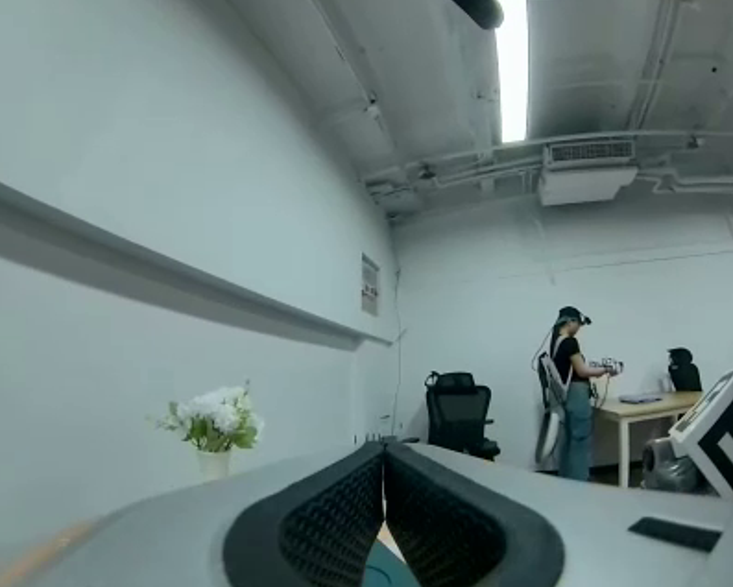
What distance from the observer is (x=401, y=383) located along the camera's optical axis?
2954 mm

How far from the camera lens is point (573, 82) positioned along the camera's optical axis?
1.72 m

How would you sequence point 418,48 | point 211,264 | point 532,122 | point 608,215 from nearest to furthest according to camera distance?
point 211,264, point 418,48, point 532,122, point 608,215

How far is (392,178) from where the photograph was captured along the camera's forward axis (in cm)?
275.4

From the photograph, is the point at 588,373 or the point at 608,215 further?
the point at 608,215

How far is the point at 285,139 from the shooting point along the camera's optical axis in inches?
63.85

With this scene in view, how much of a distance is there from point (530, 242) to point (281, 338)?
273.1cm

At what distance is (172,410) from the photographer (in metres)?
0.37

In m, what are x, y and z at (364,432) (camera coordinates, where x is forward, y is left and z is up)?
(2.299, 0.024, -1.242)

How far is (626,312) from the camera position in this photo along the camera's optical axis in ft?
7.24

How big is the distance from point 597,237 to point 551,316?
1.07m

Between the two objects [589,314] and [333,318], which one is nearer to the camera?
[333,318]

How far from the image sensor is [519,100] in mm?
1509

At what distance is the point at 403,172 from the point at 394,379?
2.18m

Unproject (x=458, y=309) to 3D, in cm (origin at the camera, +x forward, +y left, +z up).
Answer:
(292.9, -100.8, -16.8)

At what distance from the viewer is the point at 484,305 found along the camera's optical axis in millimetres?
2828

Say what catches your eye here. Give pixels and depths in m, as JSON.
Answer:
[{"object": "person", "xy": [575, 394], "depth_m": 1.653}]

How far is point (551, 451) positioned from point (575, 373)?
3.065 feet
